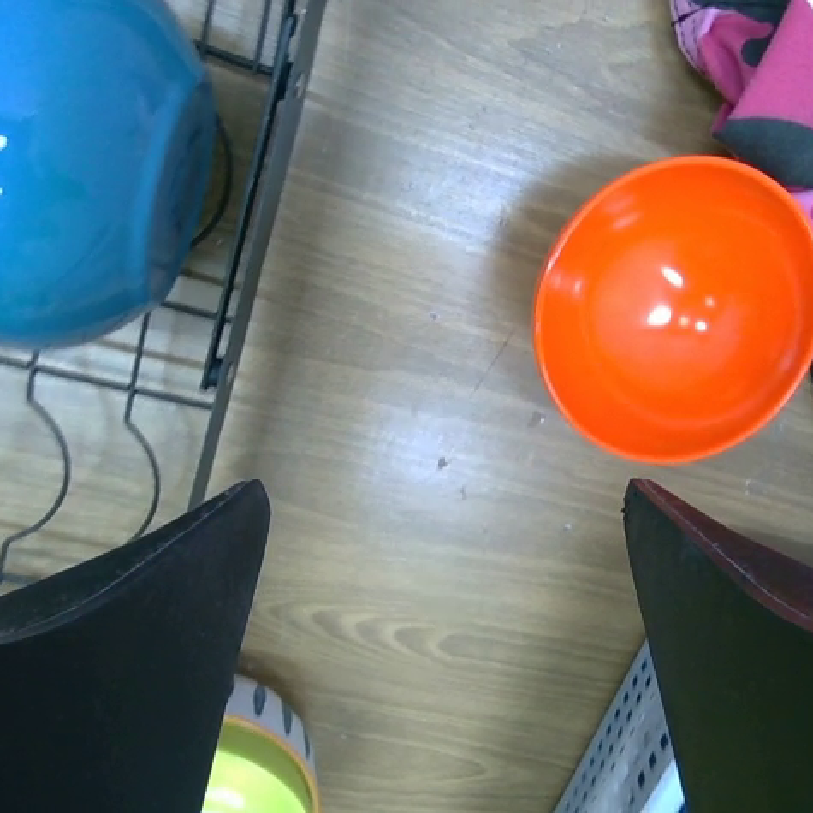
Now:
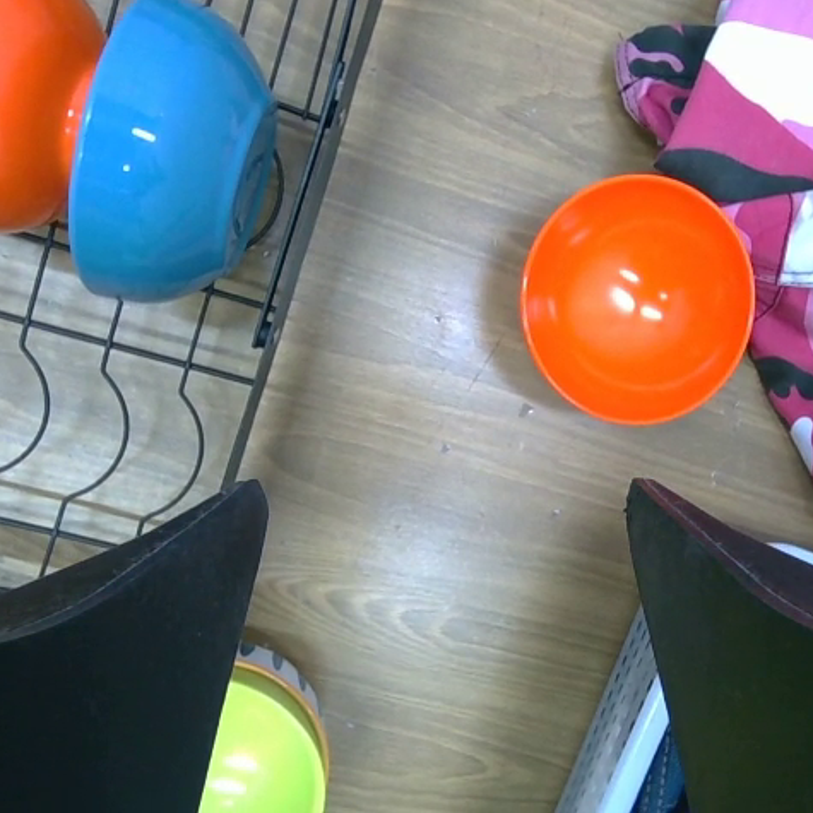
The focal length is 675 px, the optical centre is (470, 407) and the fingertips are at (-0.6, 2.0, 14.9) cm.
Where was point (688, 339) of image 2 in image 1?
[739, 362]
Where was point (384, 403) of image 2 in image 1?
[371, 414]
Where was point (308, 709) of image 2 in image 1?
[293, 756]
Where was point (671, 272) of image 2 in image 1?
[725, 276]
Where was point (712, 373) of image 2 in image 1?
[764, 405]
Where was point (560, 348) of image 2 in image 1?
[581, 366]
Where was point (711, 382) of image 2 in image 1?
[761, 414]
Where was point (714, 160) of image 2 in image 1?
[795, 133]
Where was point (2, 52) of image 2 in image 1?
out of view
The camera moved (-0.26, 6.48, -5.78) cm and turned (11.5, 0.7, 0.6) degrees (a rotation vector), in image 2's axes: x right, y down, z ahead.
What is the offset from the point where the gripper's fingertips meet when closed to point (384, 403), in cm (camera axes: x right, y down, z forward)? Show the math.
Same point in image 1: (371, 414)
Lens distortion: small
Corrected for the turn = (371, 414) rotated by (-11.5, -0.7, -0.6) degrees = (361, 553)
Shift in y = 553 - 403 = 150 px
Pixels from centre = 553 - 407 = 146 px
Depth = (focal length * move down - pixels from centre * move ahead) / shift = (675 * 6.48 - 146 * (-5.78)) / 150 = (4374 - (-843.88)) / 150 = 5217.88 / 150 = 34.8 cm
Right of the camera = (x - centre x) * depth / focal length = (384 - 470) * 34.8 / 675 = -4.4 cm
Down from the camera = (y - centre y) * depth / focal length = (403 - 407) * 34.8 / 675 = -0.2 cm
From the fingertips = (right, down, depth) - fingertips = (-4.4, -0.2, 34.8) - (-0.6, 2.0, 14.9) = (-3.8, -2.2, 19.9) cm
Would the fingertips close on that exact spot? no
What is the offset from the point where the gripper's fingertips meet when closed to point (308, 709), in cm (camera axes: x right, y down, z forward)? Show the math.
Same point in image 1: (293, 756)
Lens distortion: small
Corrected for the turn = (293, 756) rotated by (-11.5, -0.7, -0.6) degrees = (263, 955)
Shift in y = 955 - 709 = 246 px
Pixels from centre = 955 - 407 = 548 px
Depth = (focal length * move down - pixels from centre * move ahead) / shift = (675 * 6.48 - 548 * (-5.78)) / 246 = (4374 - (-3167.44)) / 246 = 7541.44 / 246 = 30.7 cm
Right of the camera ≈ -7.4 cm
Down from the camera ≈ 13.9 cm
From the fingertips = (right, down, depth) - fingertips = (-7.4, 13.9, 30.7) - (-0.6, 2.0, 14.9) = (-6.8, 11.9, 15.8) cm
Would the fingertips close on that exact spot? no
